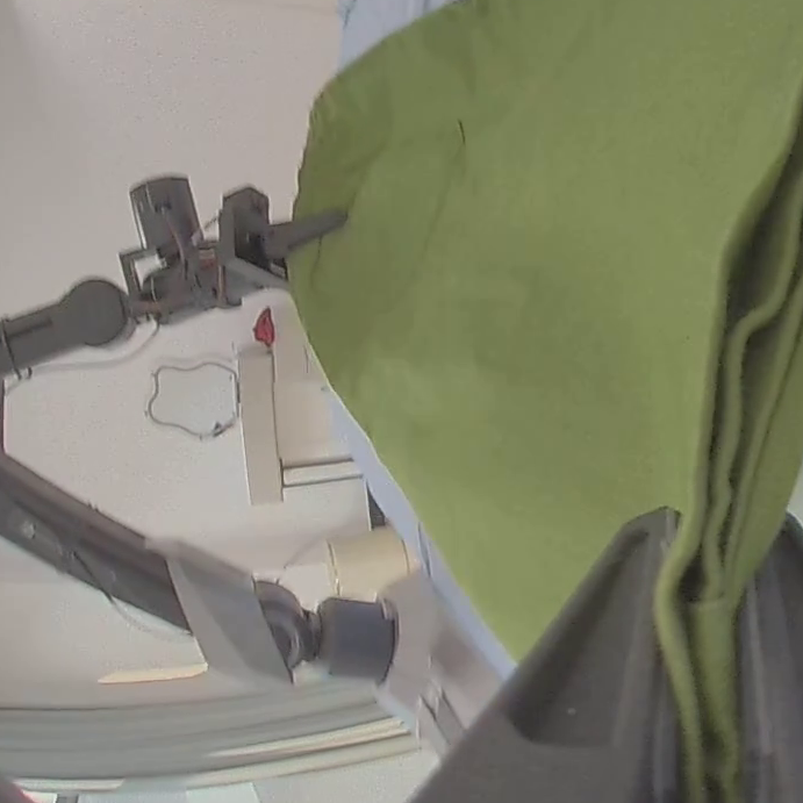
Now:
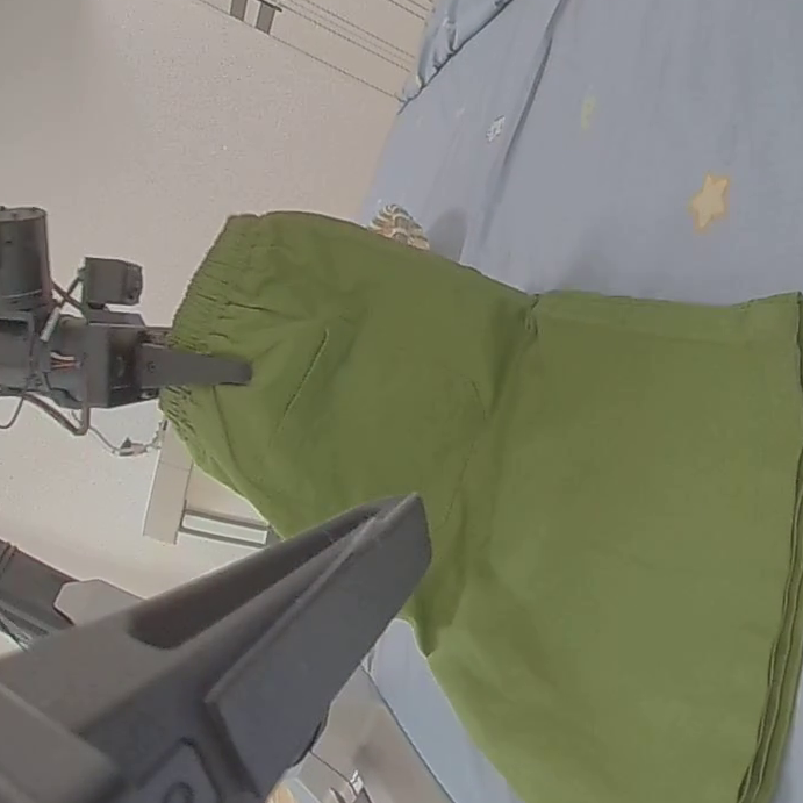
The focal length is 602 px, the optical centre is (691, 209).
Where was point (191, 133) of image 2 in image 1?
[164, 120]
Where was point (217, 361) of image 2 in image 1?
moved
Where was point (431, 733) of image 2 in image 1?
[486, 633]
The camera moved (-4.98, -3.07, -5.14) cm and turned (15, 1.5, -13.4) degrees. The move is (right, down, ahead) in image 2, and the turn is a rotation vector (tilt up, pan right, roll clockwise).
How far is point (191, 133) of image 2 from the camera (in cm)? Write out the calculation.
In image 1: (164, 120)
Lens distortion: too large to triangulate
Depth by eye ~ 224.6 cm
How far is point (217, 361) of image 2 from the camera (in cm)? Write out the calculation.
In image 1: it moved, so can't triangulate
Depth by eye ~ 30.2 cm
